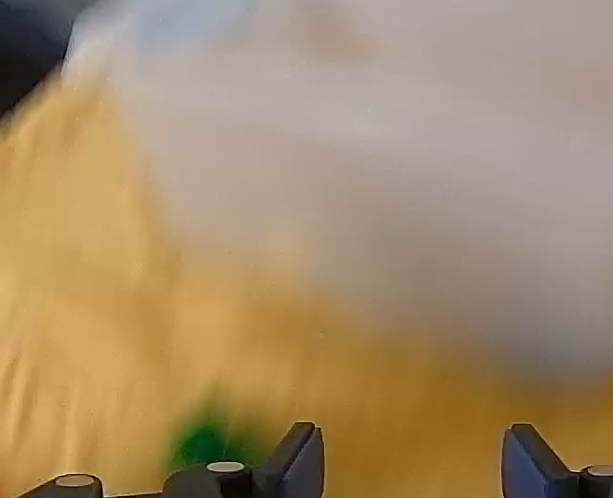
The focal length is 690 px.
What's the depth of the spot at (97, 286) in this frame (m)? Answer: 0.369 metres
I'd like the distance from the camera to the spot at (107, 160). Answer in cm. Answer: 45.6 centimetres
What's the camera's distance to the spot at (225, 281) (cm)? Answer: 36.0 centimetres
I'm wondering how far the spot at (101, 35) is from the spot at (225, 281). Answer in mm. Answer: 141 millimetres
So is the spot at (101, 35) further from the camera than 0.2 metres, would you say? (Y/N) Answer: Y
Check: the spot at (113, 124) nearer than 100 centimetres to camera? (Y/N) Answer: Y
